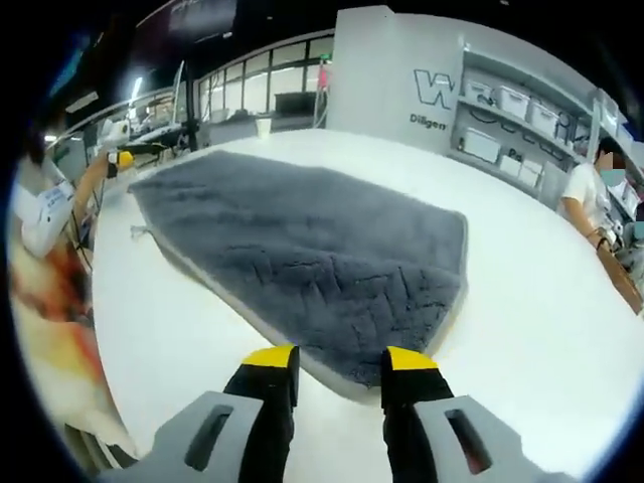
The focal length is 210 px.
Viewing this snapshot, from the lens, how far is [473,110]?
1.654 metres

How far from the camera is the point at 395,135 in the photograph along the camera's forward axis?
7.842 feet

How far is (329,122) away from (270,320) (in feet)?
10.147

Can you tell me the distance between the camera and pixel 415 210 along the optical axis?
29.1cm

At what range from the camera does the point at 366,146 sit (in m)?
0.730

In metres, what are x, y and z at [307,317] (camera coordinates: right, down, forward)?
(-0.019, 0.047, 0.146)

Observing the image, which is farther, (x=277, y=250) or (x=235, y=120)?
(x=235, y=120)

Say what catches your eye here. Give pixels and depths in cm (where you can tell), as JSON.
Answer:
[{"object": "paper cup", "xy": [264, 127], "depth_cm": 79.3}, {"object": "towel", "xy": [302, 242]}]

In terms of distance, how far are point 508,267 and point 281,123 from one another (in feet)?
8.940

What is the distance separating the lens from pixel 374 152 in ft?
2.121

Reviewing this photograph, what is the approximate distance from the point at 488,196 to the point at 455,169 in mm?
246

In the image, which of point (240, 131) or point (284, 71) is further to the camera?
point (284, 71)

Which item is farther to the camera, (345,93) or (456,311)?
(345,93)

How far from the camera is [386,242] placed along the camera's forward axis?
0.221m

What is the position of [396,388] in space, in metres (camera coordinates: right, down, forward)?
(0.025, 0.055, 0.070)

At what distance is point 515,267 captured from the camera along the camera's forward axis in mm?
218

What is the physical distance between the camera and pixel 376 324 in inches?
5.64

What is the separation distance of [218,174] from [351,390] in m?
0.436
